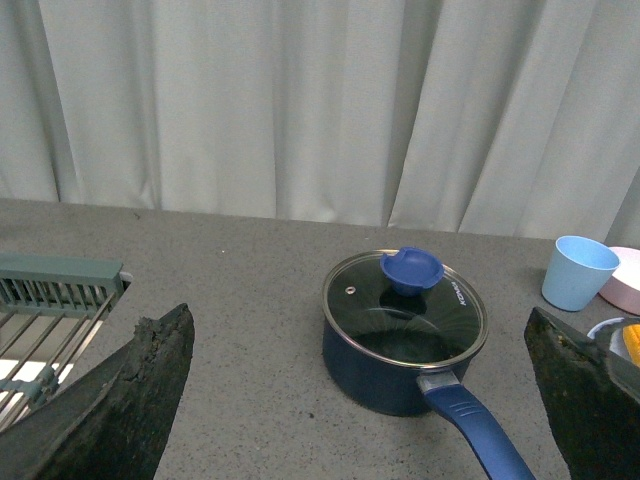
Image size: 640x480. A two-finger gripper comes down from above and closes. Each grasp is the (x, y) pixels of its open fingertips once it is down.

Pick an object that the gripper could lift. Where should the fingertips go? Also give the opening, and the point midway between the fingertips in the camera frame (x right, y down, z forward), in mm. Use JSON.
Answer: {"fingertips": [[544, 256], [615, 284]], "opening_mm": 90, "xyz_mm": [357, 32, 545]}

